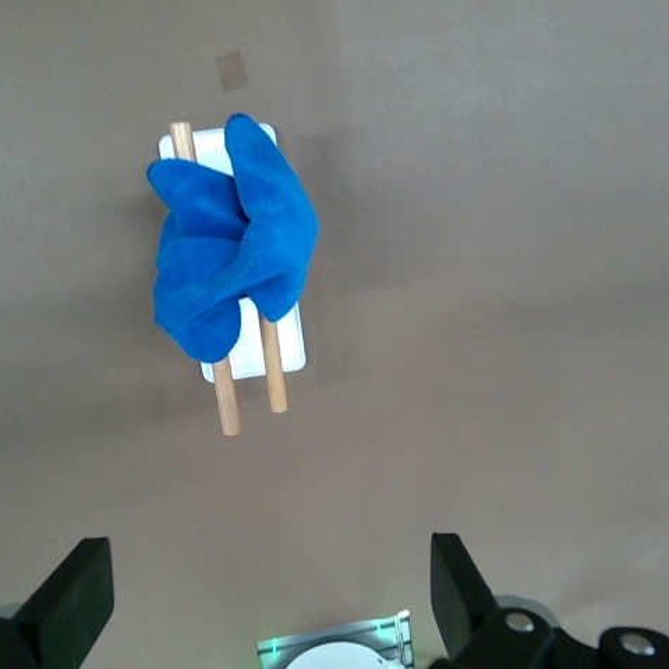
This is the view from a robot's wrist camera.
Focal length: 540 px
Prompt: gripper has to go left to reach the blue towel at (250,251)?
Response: yes

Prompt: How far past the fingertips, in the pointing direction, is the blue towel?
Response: 185 mm

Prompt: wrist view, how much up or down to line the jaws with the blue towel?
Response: up by 102 mm

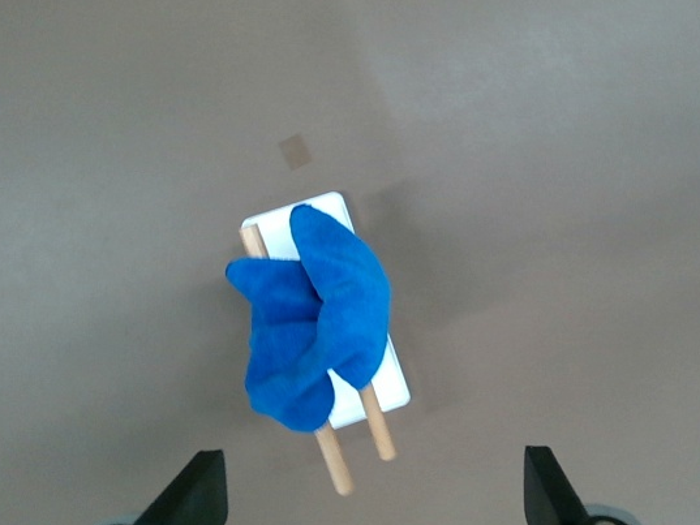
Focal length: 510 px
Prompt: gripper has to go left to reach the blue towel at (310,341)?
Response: yes

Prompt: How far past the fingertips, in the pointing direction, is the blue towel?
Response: 210 mm

